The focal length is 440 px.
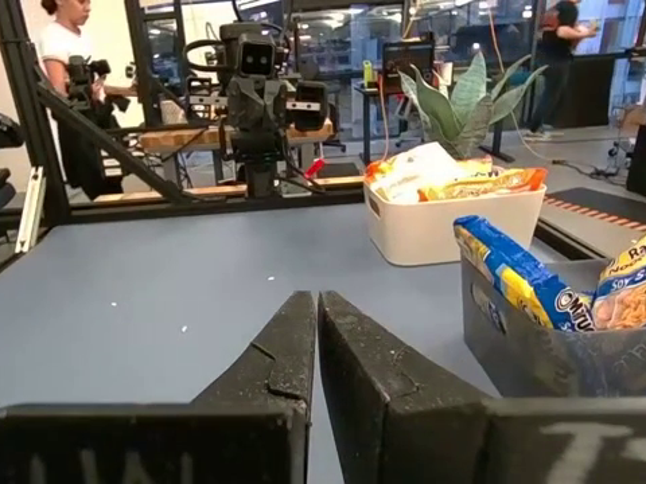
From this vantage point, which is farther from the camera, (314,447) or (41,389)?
(41,389)

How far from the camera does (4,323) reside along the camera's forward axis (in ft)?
1.36

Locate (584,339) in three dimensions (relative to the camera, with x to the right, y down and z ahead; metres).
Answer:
(0.154, 0.058, 0.274)

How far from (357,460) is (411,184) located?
1.518 ft

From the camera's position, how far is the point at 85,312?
427 mm

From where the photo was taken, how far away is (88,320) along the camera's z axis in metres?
0.41

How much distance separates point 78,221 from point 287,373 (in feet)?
2.44

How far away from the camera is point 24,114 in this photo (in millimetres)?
634

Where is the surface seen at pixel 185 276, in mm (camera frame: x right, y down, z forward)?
(-157, 39, 486)

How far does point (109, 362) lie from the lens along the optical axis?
1.163 feet

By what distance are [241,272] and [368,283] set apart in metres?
0.14

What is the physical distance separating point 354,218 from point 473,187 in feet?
0.56

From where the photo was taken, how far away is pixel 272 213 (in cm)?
66.5

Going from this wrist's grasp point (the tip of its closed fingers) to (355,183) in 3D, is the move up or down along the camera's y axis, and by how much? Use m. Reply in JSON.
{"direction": "up", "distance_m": 0.111}

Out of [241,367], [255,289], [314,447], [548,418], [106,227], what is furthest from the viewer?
[106,227]

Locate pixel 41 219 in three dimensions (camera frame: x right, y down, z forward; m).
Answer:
(-0.473, -0.037, 0.694)

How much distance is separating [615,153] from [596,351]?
368.1 centimetres

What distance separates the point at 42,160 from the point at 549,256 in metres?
0.73

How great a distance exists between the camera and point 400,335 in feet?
1.22

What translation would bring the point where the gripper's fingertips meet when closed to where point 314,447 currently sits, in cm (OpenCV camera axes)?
(-0.6, 11.0, 16.5)

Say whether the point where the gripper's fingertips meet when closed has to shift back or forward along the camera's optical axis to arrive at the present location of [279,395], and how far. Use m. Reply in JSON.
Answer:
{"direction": "back", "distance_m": 0.050}

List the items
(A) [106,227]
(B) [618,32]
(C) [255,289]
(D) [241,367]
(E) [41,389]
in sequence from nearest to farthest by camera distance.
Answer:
(D) [241,367], (E) [41,389], (C) [255,289], (A) [106,227], (B) [618,32]

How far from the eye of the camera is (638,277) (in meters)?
0.29

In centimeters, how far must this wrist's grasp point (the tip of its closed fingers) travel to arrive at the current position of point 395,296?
32.6

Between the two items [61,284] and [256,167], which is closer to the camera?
[61,284]

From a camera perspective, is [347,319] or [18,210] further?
[18,210]

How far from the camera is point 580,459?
40 millimetres
